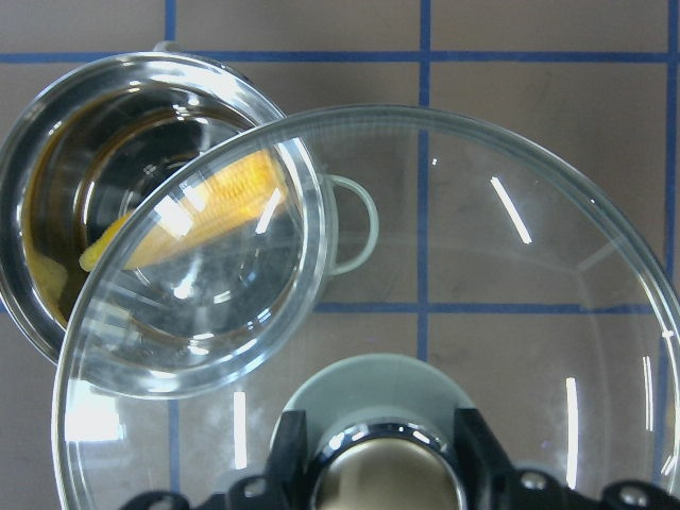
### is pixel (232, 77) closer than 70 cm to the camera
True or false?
true

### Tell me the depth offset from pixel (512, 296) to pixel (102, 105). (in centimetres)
-11.1 cm

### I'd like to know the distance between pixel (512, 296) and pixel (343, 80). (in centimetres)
26.4 cm

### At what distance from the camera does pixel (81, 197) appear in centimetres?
41.1 cm

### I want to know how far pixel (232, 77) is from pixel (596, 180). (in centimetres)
34.8 cm

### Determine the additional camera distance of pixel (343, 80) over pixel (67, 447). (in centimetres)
27.6 cm

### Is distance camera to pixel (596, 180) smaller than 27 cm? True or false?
false

